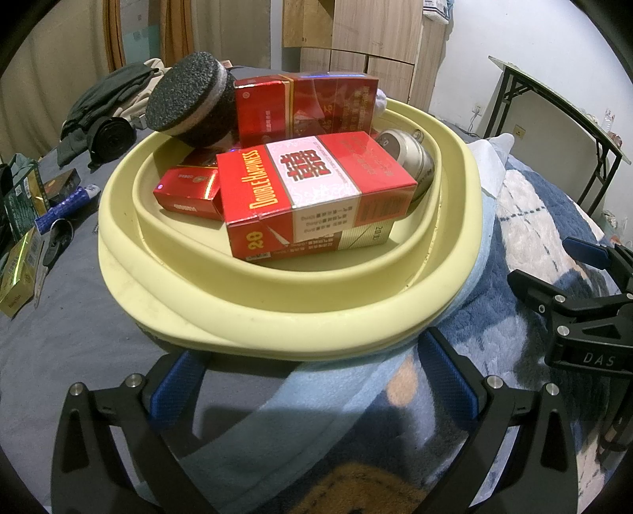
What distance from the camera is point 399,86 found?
3.933ft

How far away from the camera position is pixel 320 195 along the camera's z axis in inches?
3.49

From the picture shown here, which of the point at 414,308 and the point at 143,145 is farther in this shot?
the point at 143,145

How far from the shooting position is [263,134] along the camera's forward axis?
0.12m

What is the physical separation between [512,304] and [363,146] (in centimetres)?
13.1

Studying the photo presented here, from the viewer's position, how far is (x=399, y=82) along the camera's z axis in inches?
46.14

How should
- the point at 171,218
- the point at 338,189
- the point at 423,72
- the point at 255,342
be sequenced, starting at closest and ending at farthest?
the point at 255,342, the point at 338,189, the point at 171,218, the point at 423,72

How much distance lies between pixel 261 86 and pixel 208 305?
0.10m

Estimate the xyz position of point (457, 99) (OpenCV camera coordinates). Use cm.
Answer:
(106.9, -122.6, 126.7)

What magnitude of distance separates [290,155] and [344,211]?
0.04 meters

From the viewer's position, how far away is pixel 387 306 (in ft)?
0.22

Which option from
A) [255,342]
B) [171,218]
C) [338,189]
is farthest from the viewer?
[171,218]

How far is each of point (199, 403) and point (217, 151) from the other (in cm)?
13.9

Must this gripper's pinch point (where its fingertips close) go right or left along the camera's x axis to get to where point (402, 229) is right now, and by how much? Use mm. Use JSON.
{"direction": "right", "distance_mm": 49}

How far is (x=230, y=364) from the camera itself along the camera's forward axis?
0.09m

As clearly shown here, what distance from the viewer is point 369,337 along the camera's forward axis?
0.213 ft

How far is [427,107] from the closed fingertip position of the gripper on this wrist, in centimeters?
196.9

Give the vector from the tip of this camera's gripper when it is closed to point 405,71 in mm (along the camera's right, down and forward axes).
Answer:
(577, -1249, 968)

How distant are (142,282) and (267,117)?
0.10m

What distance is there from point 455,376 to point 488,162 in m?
0.21

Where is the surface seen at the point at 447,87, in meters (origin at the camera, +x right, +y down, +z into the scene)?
(0.995, -1.315, 1.244)

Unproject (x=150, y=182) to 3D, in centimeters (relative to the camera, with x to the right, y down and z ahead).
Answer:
(-10.6, -5.3, 12.5)

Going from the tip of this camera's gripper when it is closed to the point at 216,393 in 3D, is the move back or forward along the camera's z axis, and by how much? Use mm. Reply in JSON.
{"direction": "back", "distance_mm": 46}

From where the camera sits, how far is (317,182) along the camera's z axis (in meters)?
0.09

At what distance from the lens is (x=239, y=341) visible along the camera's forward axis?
66 mm

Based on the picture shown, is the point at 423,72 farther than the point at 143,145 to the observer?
Yes

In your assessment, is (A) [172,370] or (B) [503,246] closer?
(A) [172,370]
